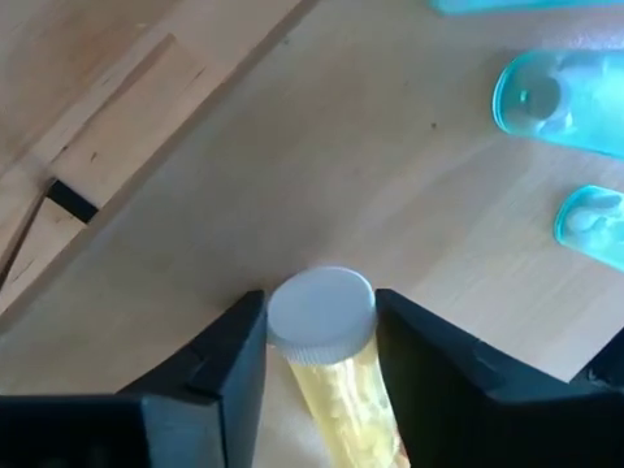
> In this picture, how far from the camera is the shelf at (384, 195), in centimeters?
Approx. 11.5 cm
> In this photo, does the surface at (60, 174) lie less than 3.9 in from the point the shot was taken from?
Nope
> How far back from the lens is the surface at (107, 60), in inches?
Approx. 7.9 in
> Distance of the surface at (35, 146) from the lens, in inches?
Approx. 7.9 in
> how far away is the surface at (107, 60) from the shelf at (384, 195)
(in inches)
Approx. 6.5 in
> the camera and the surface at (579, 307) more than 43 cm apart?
Nope
